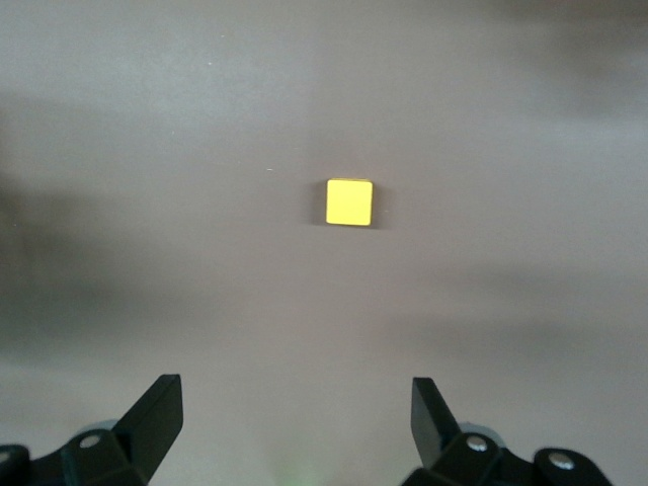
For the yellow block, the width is 4.8 centimetres.
